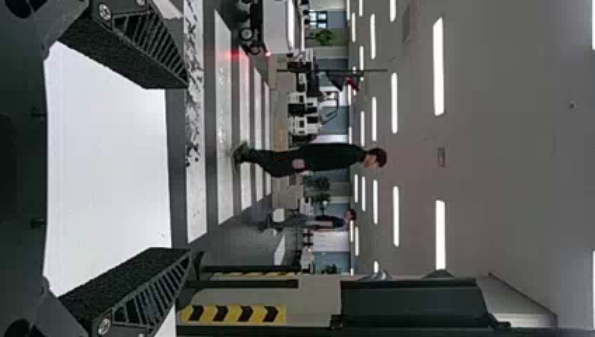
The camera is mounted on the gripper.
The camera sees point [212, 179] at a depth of 303 centimeters.
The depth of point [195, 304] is 242 centimeters.
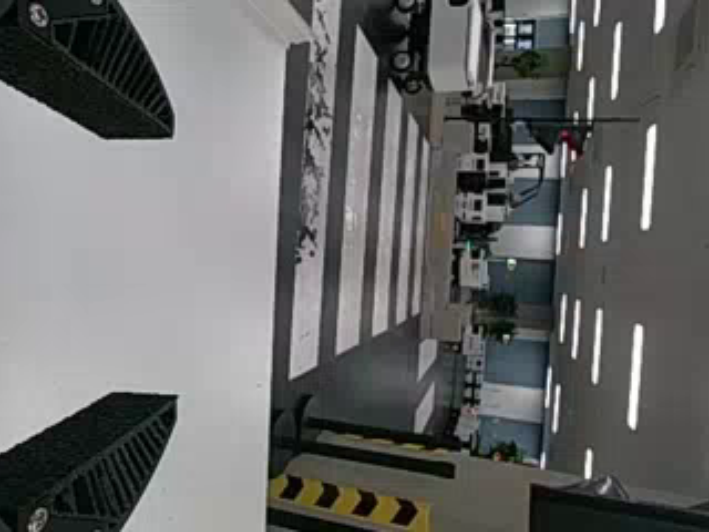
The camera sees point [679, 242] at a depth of 472 centimeters.
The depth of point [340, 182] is 311 centimeters.
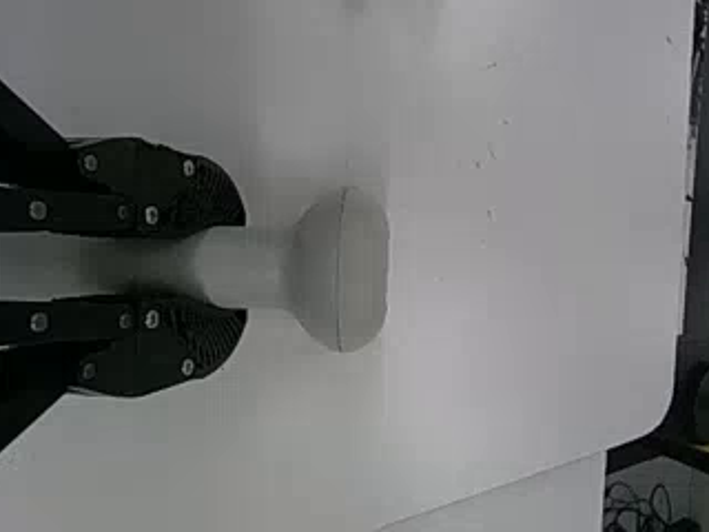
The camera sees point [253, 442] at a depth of 24 centimeters.
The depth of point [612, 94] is 33 centimeters.
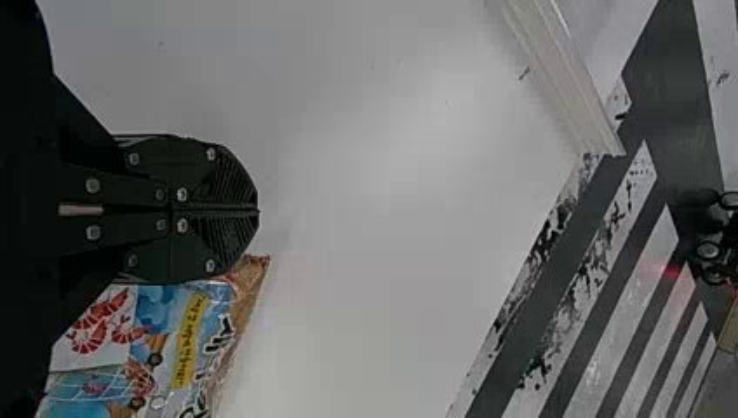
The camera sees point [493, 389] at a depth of 186 centimeters.
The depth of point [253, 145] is 22 centimeters.
